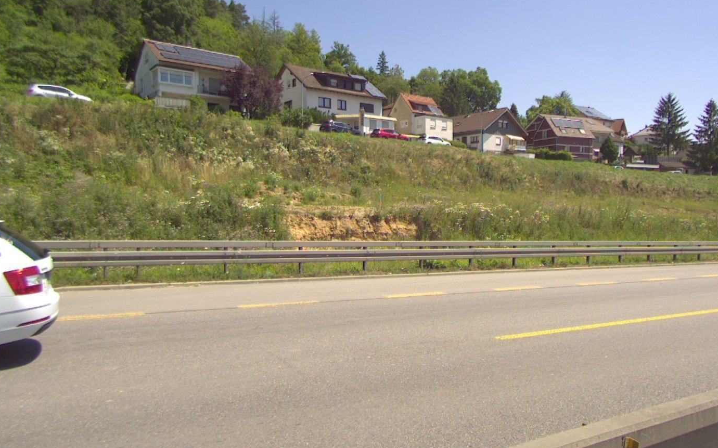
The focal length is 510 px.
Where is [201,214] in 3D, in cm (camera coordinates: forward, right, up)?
(1615, -494, 28)

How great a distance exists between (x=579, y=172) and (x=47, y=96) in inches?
2158

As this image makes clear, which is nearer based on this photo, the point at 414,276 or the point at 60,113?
the point at 414,276

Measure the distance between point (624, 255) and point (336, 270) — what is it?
1362 cm

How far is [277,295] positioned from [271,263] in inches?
237

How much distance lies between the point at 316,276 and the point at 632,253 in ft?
50.5

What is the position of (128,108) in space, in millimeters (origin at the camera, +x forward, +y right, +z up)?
(30621, -13728, 6640)

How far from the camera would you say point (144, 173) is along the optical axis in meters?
25.3

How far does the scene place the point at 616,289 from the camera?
1155cm

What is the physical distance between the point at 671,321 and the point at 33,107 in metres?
29.5

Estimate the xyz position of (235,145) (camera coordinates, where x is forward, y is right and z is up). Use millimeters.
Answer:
(32808, -7892, 4833)

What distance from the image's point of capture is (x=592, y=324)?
7401mm

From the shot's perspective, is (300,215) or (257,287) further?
(300,215)

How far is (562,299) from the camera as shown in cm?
979

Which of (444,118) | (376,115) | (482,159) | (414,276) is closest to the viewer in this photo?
(414,276)

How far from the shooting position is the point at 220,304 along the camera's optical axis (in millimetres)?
8649

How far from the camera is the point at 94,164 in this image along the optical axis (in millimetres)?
25294

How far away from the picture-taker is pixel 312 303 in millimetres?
8853

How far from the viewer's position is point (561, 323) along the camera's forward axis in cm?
756

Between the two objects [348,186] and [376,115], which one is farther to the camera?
[376,115]

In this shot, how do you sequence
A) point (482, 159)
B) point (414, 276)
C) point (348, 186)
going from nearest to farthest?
point (414, 276) → point (348, 186) → point (482, 159)

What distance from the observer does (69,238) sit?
5.15m

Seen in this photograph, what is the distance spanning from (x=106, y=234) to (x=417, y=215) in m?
12.6
